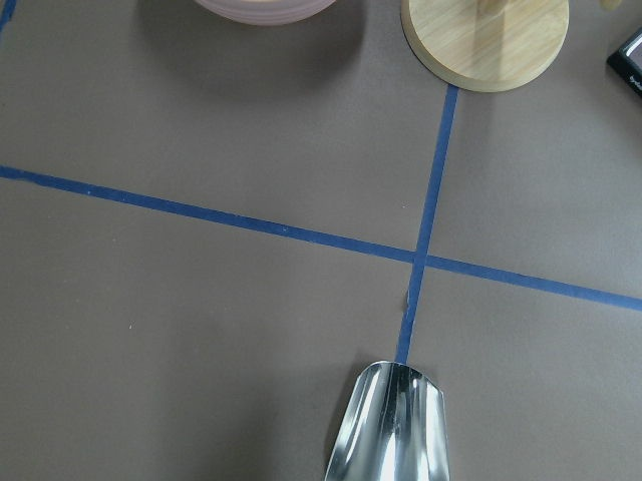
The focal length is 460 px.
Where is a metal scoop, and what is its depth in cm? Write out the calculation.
Position in the image: (391, 440)
Opposite edges: (342, 421), (444, 421)
Size in the image = 444 - 342 = 102 px
Actual size ≈ 8.3 cm
Distance = focal length × actual size / size in the image = 460 × 8.3 / 102 = 37.4 cm
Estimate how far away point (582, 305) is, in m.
0.400
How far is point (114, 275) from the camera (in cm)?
39.0
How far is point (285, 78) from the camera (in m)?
0.412
